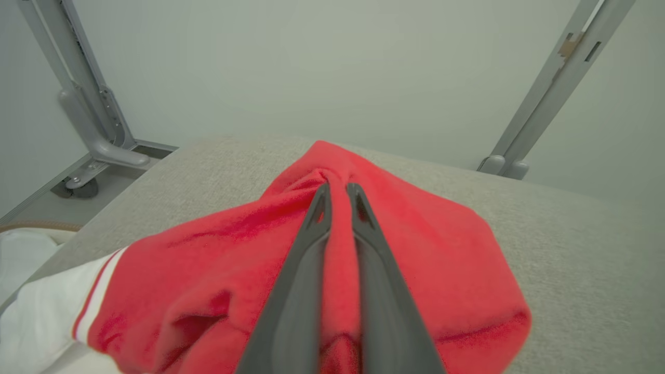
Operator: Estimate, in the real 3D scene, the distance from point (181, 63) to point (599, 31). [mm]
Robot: Roughly 796 millimeters.
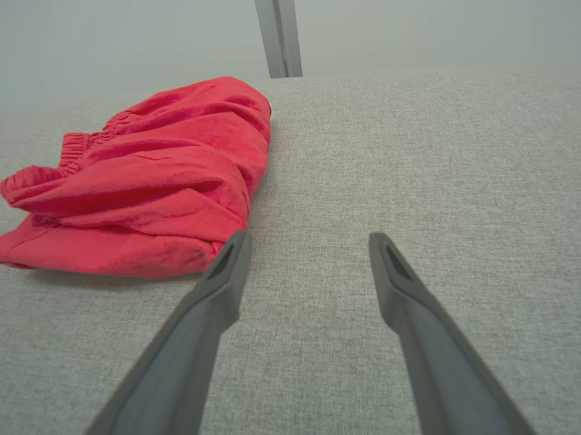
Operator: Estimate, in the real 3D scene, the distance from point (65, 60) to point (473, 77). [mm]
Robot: Roughly 881 millimeters.
